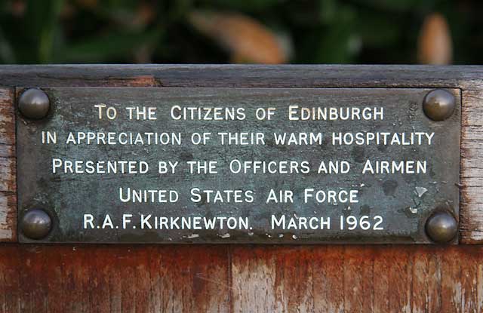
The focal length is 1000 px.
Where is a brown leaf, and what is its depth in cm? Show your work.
Location: (240, 37)
Endpoints: (191, 13), (287, 58)
Span in pixels = √((287 − 191)² + (58 − 13)²) = 106 px
True span ≈ 7.0 cm
Distance = focal length × true span / span in pixels = 1000 × 7.0 / 106 = 66.0 cm
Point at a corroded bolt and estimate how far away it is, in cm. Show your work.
Location: (438, 104)
Endpoints: (424, 111), (455, 98)
Span in pixels = √((455 − 424)² + (111 − 98)²) = 34 px
True span ≈ 1.5 cm
Distance = focal length × true span / span in pixels = 1000 × 1.5 / 34 = 44.1 cm
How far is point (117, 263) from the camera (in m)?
0.463
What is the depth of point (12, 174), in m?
0.455
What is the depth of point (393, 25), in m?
0.729
